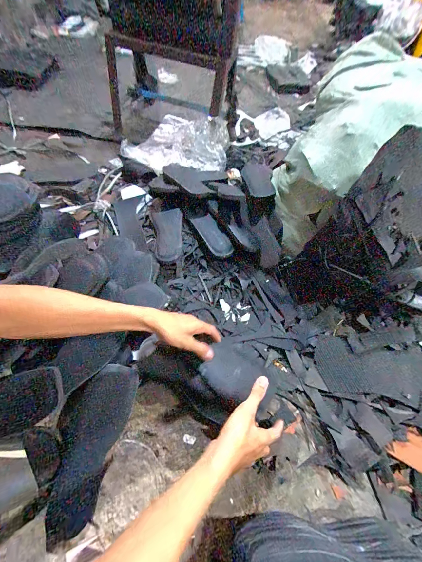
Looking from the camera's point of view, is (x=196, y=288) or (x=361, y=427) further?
(x=196, y=288)

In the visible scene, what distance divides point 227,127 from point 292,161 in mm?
589

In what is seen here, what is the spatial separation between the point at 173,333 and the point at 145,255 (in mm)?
272

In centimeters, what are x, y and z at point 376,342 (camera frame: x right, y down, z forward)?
(35.3, 13.1, 52.6)

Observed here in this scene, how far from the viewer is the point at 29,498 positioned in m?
0.41

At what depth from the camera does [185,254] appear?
0.66 metres

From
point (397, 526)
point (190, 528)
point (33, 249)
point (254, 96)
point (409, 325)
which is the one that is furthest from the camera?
point (254, 96)

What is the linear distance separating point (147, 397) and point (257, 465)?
23.4 cm

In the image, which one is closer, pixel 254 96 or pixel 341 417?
pixel 341 417

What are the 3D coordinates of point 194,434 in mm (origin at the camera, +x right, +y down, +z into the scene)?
(-31, 286, 459)

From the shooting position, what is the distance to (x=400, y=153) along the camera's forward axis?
1.380ft

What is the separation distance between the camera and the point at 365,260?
52.8 cm

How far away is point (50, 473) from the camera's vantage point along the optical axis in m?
0.42

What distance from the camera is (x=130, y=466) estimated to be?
1.442 feet

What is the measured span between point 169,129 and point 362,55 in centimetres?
70.3

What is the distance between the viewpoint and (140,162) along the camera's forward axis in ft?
2.92

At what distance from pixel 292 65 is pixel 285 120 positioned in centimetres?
62.8

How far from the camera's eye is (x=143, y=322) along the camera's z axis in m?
0.41

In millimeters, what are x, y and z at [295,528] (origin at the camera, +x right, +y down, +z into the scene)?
(135, 396, 395)

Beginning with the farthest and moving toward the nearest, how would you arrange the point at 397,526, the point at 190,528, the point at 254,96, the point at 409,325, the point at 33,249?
the point at 254,96, the point at 33,249, the point at 409,325, the point at 397,526, the point at 190,528

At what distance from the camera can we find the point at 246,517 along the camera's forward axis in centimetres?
40.6

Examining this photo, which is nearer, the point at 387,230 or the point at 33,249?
the point at 387,230

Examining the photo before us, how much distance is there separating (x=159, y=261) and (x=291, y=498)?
1.777 feet
